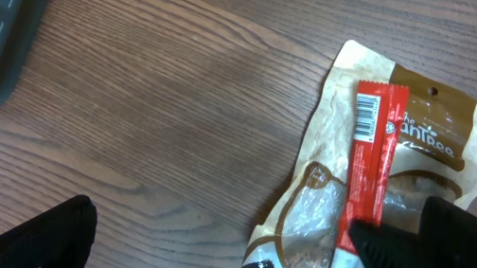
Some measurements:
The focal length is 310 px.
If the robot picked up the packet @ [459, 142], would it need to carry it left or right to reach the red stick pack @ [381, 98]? left
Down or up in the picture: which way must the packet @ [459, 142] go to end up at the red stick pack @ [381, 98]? up
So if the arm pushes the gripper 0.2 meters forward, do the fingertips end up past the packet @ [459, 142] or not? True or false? true
